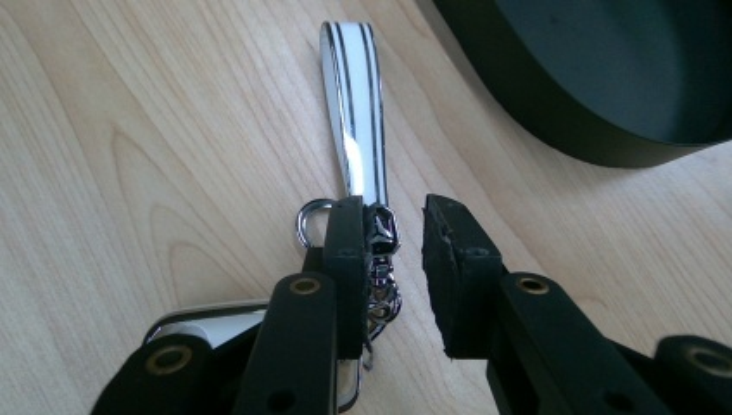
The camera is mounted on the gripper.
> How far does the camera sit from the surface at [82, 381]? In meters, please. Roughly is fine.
0.12 meters
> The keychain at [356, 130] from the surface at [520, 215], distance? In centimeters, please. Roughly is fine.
8 centimeters
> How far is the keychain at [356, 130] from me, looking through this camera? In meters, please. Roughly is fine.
0.13 meters
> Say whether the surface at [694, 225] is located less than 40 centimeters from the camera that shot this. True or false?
true
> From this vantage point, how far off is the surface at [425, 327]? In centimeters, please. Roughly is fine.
14 centimeters
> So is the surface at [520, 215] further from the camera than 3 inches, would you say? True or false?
true
